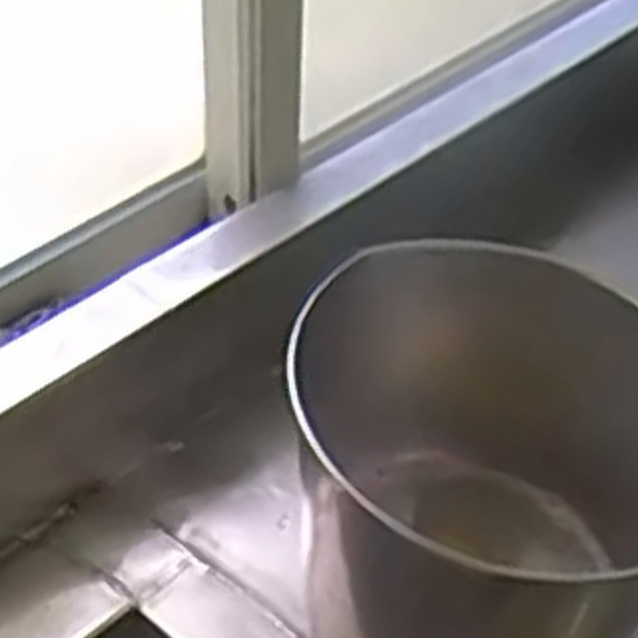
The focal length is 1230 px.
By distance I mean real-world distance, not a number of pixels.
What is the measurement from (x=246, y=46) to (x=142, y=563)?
0.355m

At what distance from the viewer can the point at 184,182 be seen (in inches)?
36.57

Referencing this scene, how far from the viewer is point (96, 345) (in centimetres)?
78.9

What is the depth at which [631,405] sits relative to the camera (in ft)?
2.371

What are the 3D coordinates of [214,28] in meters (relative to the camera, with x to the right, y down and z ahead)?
(-0.072, -0.198, 0.845)

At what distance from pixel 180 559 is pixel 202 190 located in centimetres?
31.0

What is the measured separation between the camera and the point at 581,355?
71.5cm

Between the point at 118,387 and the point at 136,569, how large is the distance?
12.2cm

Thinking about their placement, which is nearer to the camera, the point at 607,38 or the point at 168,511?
the point at 168,511

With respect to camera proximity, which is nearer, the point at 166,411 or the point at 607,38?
the point at 166,411

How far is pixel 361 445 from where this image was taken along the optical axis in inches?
30.04

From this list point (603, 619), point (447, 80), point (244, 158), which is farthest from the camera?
point (447, 80)

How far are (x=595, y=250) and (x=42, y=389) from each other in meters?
0.492

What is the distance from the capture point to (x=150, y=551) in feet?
2.462

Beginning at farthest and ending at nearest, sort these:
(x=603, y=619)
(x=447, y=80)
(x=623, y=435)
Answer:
(x=447, y=80)
(x=623, y=435)
(x=603, y=619)

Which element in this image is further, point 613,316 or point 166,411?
point 166,411

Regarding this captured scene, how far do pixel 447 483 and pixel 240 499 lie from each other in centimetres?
13.9

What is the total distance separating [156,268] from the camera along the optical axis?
799 mm

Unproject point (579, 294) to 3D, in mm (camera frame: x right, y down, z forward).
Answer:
(140, -13, 678)

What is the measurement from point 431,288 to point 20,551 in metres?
0.296

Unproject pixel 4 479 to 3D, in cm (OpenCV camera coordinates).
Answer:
(-20.4, 10.4, 78.4)

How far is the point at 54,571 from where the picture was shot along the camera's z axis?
2.396 feet

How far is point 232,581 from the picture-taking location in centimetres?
73.9
